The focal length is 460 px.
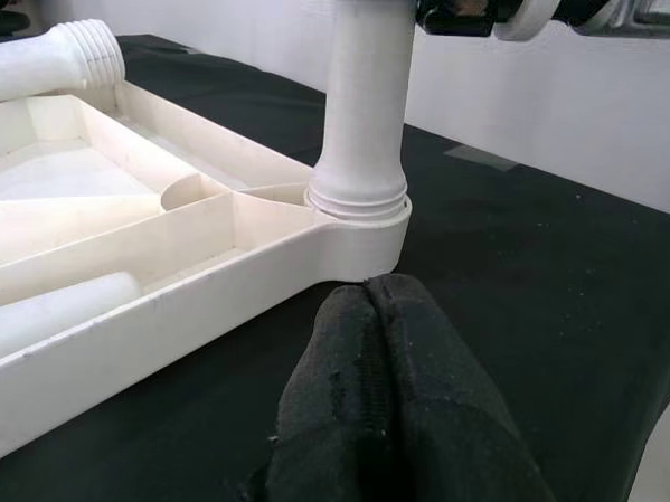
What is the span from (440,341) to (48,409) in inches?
6.13

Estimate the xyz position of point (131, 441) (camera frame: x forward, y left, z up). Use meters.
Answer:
(0.163, 0.073, -0.069)

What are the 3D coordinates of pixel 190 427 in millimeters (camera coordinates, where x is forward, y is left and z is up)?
(170, 54, -66)

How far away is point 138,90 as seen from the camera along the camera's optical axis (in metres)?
0.392

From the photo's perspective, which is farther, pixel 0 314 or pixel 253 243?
pixel 253 243

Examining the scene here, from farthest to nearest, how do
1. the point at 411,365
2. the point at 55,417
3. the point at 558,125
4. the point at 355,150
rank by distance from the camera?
the point at 558,125 → the point at 355,150 → the point at 55,417 → the point at 411,365

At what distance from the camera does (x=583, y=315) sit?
24.4 centimetres

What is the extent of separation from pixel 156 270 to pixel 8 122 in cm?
21.3

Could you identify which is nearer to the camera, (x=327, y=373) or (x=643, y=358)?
(x=327, y=373)

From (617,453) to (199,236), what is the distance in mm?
213

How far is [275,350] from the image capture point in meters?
0.203

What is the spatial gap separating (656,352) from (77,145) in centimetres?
40.3

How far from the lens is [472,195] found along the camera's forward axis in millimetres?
360

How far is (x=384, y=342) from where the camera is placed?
7.3cm

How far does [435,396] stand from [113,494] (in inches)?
5.38

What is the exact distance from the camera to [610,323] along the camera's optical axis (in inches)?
9.49

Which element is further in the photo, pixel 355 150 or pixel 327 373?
pixel 355 150

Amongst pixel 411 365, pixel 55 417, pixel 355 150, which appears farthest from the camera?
pixel 355 150

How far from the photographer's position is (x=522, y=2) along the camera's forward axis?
6.86 inches

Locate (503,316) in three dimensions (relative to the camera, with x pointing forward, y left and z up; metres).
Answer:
(0.238, -0.088, -0.035)

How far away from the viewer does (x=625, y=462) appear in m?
0.180

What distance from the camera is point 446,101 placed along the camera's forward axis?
453 millimetres

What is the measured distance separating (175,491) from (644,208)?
1.263 ft
